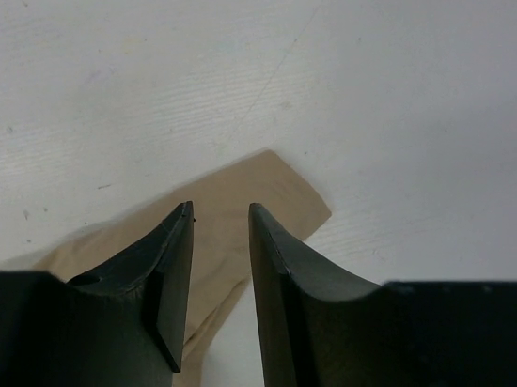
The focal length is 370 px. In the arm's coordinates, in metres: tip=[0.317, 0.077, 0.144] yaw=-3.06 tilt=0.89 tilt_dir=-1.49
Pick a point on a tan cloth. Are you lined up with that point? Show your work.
Tan cloth: pixel (223, 194)
Spot straight below the gripper: (221, 193)
Offset right in the image: about 0.002 m
Offset up in the image: about -0.001 m
Image right, in the arm's axes = (cos(yaw), sin(yaw)) = (cos(-3.06), sin(-3.06)) = (-0.997, -0.082)
Image up, in the arm's axes = (-sin(yaw), cos(yaw)) = (0.082, -0.997)
Move = offset right * image right + offset up * image up = 0.002 * (-0.997, -0.082) + (-0.001) * (0.082, -0.997) = (-0.002, 0.001) m
Target = tip + move = (0.317, 0.077) + (-0.002, 0.001) = (0.315, 0.078) m
Length of the move = sqrt((-0.002)^2 + 0.001^2) = 0.002 m
Lined up (within 0.02 m)? 0.002 < 0.02, so yes
